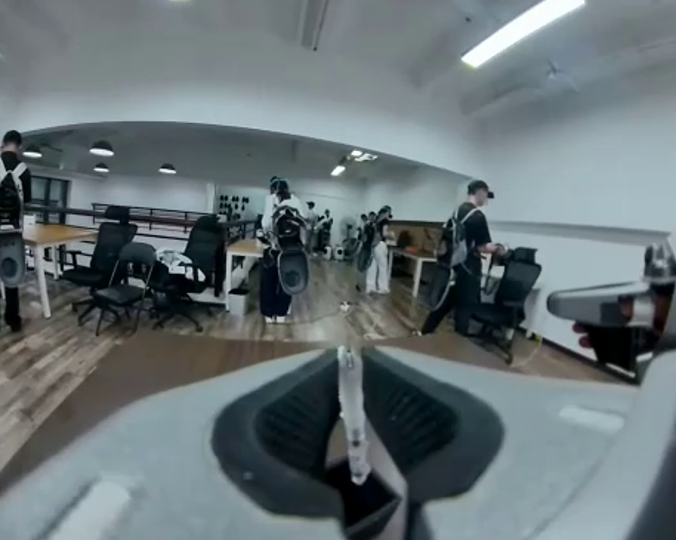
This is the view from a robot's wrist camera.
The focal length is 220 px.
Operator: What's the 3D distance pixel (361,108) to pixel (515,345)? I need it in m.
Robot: 3.426 m
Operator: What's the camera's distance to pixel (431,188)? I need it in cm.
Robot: 445.7 cm
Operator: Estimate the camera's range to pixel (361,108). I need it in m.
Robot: 2.333 m
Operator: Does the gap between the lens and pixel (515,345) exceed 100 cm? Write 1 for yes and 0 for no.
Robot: 1
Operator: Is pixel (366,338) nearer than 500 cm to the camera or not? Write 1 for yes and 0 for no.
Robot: 1
